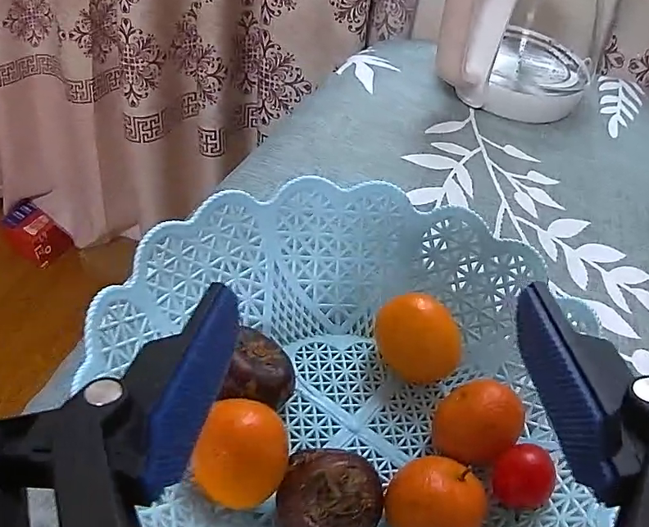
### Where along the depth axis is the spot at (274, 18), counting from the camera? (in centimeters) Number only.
64.0

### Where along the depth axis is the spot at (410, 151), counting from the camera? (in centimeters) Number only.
36.3

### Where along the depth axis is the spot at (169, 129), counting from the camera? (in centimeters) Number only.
81.7

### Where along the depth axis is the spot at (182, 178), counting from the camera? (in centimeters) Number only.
89.5

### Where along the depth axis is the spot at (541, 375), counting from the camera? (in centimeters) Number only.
10.0

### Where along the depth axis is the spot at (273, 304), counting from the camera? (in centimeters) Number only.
24.6

